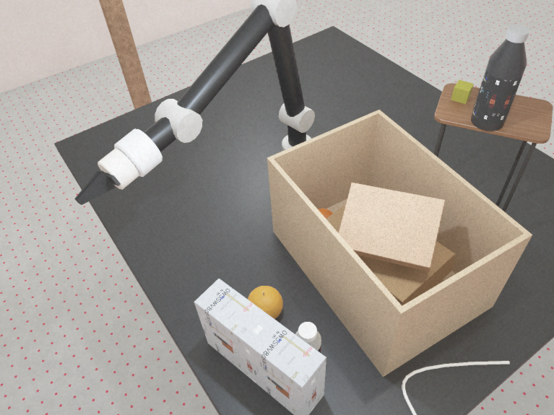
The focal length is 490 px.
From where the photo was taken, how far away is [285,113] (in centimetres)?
113.7

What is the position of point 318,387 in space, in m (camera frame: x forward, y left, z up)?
(0.773, -0.066, -0.284)

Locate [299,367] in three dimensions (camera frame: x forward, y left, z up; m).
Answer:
(0.711, -0.033, -0.233)

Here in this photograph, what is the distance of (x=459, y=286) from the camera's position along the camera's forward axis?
0.739 m

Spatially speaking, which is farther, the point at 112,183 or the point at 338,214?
the point at 338,214

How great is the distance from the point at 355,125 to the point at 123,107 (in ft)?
6.171

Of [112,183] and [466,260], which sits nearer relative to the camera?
[112,183]

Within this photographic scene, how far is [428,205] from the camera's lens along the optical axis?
2.662 feet

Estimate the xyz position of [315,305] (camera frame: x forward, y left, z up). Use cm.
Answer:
(94.5, -7.4, -19.0)

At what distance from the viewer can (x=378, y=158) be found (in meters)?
1.049

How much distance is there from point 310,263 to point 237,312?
0.706 feet

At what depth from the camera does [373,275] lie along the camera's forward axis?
72.6 centimetres

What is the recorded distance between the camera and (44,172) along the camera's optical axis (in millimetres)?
2243

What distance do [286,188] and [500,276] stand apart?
39.3 centimetres

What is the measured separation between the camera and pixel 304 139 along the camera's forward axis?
1190 mm

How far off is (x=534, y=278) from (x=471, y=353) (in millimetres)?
222

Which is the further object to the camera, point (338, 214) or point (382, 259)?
point (338, 214)

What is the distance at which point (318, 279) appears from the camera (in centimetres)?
93.8

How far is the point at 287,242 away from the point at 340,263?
0.754ft

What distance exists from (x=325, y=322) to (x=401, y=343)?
17.8cm

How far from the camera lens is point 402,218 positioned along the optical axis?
81.7cm
